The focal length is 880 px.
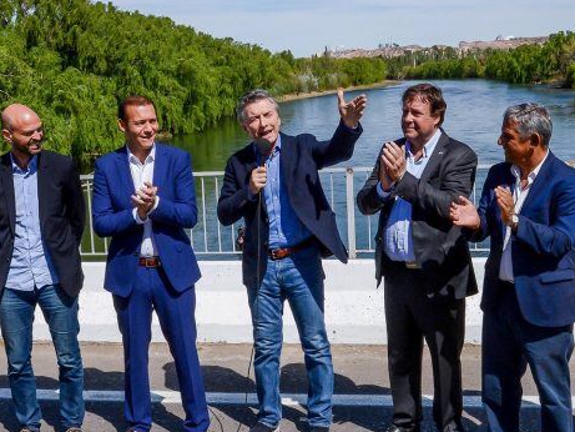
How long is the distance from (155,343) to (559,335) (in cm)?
343

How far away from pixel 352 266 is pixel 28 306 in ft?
9.06

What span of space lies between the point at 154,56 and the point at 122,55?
335 cm

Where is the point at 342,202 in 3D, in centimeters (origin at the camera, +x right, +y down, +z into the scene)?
(138, -33, 2208)

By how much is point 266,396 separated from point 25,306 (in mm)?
1390

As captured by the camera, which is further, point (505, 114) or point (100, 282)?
point (100, 282)

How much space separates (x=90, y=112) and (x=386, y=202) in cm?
3394

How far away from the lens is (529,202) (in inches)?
161

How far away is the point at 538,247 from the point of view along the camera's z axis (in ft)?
12.9

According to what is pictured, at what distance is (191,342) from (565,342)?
1956mm

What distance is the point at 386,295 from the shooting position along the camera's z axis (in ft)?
15.3

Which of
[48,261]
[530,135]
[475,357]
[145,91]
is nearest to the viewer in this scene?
[530,135]

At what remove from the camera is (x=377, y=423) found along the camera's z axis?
5.00 metres

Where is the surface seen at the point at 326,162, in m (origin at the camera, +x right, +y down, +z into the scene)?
(0.21, -0.29, 4.79)

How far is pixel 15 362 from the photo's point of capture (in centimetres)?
480

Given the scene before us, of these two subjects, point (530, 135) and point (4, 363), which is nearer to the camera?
point (530, 135)

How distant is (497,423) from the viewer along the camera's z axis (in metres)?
4.32

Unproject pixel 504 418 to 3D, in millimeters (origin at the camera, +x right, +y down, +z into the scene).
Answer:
(1068, 997, 4333)

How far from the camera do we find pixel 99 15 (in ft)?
165

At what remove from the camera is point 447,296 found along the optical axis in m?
4.43

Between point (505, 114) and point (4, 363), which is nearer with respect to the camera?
point (505, 114)

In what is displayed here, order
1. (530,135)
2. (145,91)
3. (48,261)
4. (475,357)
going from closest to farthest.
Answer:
1. (530,135)
2. (48,261)
3. (475,357)
4. (145,91)

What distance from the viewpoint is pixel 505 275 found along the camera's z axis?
4.18 m
